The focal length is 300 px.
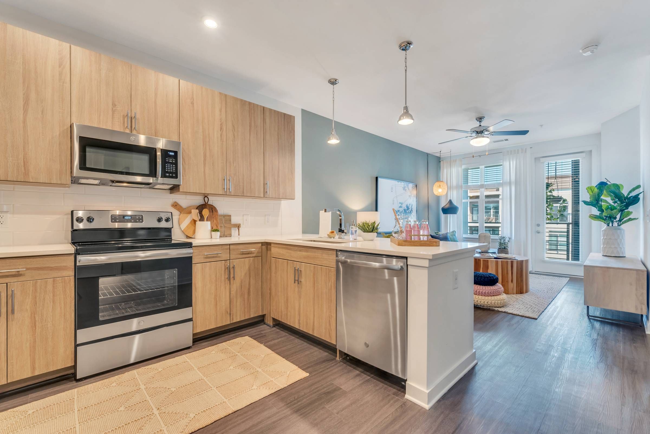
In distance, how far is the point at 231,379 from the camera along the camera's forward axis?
209 centimetres

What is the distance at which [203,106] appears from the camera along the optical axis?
115 inches

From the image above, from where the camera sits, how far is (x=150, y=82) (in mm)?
2592

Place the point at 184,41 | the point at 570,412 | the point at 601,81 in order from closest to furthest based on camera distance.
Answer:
the point at 570,412, the point at 184,41, the point at 601,81

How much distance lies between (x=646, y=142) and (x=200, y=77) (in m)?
5.06

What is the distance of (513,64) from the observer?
2971 millimetres

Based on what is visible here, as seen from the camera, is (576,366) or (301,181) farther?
(301,181)

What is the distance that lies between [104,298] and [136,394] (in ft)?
2.41

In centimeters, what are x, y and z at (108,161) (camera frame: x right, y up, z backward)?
(-174, 45, -238)

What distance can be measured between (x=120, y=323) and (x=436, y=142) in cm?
587

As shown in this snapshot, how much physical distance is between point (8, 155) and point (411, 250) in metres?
2.76

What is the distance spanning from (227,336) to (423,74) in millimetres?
3356

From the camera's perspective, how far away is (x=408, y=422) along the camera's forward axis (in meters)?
1.65

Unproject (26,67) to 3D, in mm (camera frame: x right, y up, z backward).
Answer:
(-2078, 1043, -2059)

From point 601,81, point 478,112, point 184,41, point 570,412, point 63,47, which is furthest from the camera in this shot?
point 478,112

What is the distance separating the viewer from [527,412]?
1.72m

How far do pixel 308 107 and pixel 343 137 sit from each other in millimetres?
883

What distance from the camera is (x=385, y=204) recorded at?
5656 mm

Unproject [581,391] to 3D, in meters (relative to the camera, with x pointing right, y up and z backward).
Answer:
(1.67, -1.13, -1.93)

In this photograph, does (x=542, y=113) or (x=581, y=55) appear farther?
(x=542, y=113)

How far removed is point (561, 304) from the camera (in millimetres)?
3852

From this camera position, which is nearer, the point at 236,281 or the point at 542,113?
the point at 236,281

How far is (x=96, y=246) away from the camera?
218cm
